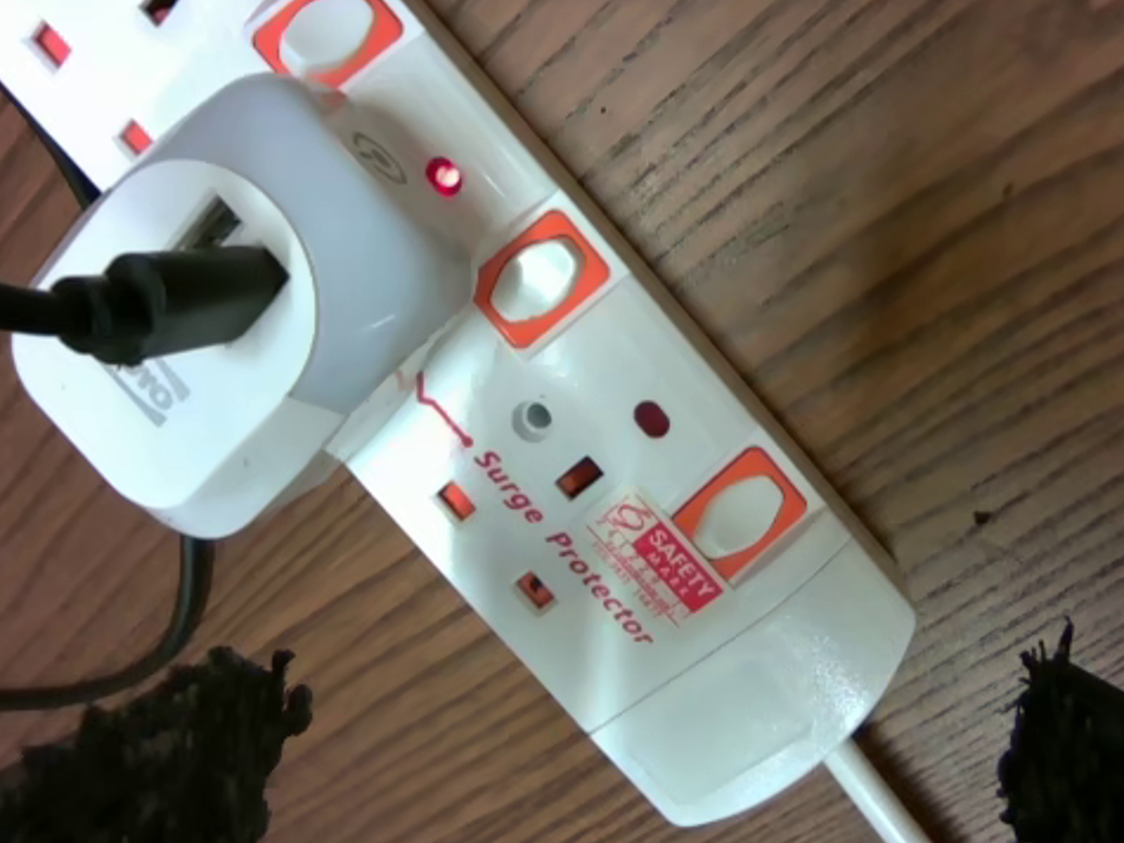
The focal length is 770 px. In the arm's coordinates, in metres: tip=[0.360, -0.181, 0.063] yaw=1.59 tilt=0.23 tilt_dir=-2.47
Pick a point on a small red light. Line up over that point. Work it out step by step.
Small red light: pixel (448, 178)
Going straight down, the gripper lands at: (690, 548)
Error right in the picture ≈ -0.043 m
Error up in the picture ≈ 0.064 m
Picture right, in the arm's axes = (cos(yaw), sin(yaw)) = (cos(1.59), sin(1.59)) = (-0.019, 1.000)
Picture up, in the arm's axes = (-sin(yaw), cos(yaw)) = (-1.000, -0.019)
Move = error right × picture right + error up × picture up = -0.043 × (-0.019, 1.000) + 0.064 × (-1.000, -0.019) = (-0.063, -0.044) m
Target = tip + move = (0.360, -0.181) + (-0.063, -0.044) = (0.297, -0.225) m
Distance to move = √((-0.063)² + (-0.044)²) = 0.077 m
Already lined up (within 0.02 m)? 0.077 ≥ 0.02, so no
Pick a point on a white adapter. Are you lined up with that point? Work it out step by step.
White adapter: pixel (204, 429)
Going straight down, the gripper lands at: (690, 548)
Error right in the picture ≈ -0.067 m
Error up in the picture ≈ 0.028 m
Picture right, in the arm's axes = (cos(yaw), sin(yaw)) = (cos(1.59), sin(1.59)) = (-0.019, 1.000)
Picture up, in the arm's axes = (-sin(yaw), cos(yaw)) = (-1.000, -0.019)
Move = error right × picture right + error up × picture up = -0.067 × (-0.019, 1.000) + 0.028 × (-1.000, -0.019) = (-0.027, -0.068) m
Target = tip + move = (0.360, -0.181) + (-0.027, -0.068) = (0.333, -0.249) m
Distance to move = √((-0.027)² + (-0.068)²) = 0.073 m
Lined up (within 0.02 m)? 0.073 ≥ 0.02, so no
